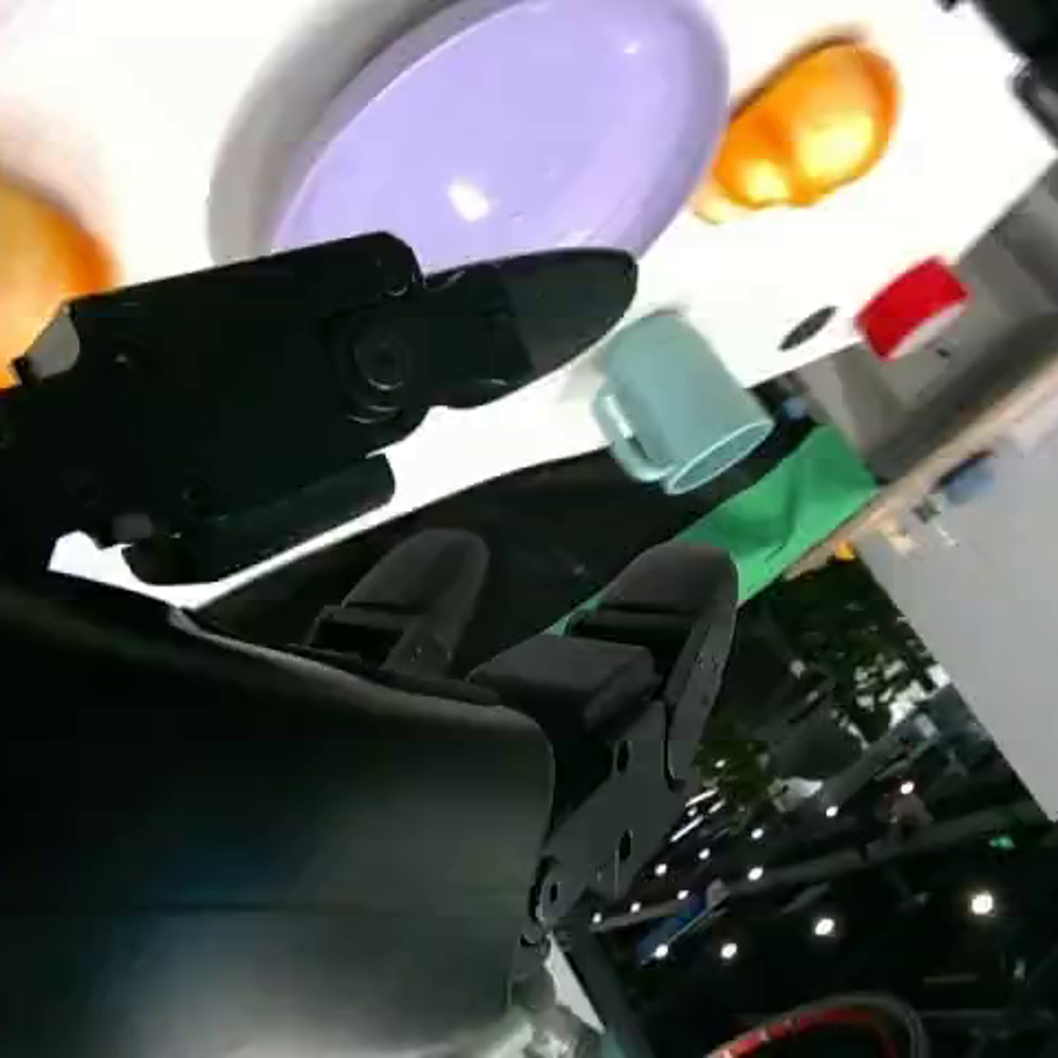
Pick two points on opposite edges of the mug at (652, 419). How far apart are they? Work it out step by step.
True span ≈ 8.9 cm
Opposite edges: (613, 453), (721, 362)
Apparent span = √((721 − 613)² + (453 − 362)²) = 141 px
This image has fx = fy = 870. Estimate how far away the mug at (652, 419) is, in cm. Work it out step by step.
Distance = focal length × true span / apparent span = 870 × 8.9 / 141 = 54.9 cm
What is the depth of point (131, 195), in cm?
24.9
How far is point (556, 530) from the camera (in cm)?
103.5
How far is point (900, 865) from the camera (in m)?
4.486
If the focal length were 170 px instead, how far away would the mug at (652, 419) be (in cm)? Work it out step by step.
Distance = focal length × true span / apparent span = 170 × 8.9 / 141 = 10.7 cm
